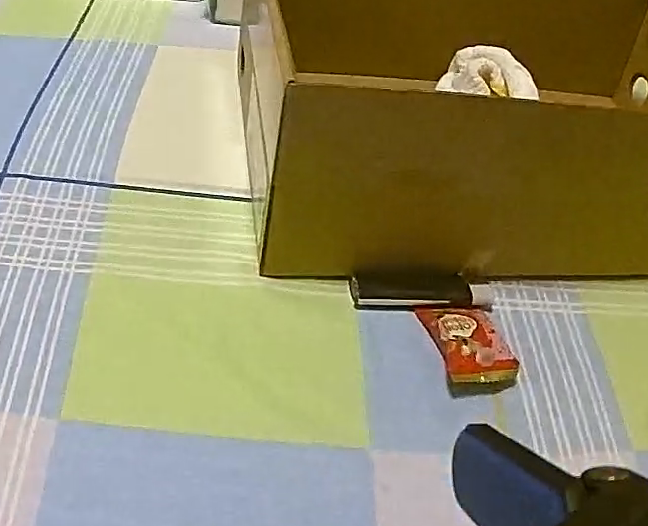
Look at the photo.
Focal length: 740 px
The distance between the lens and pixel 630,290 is 45.6 cm.
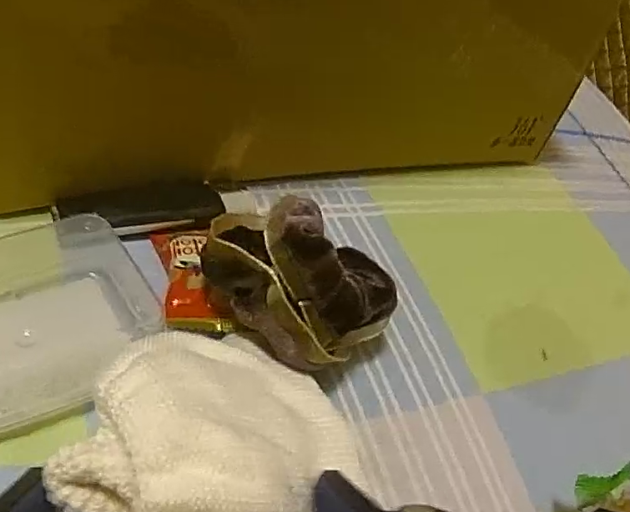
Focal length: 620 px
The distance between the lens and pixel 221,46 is 21.0 cm.
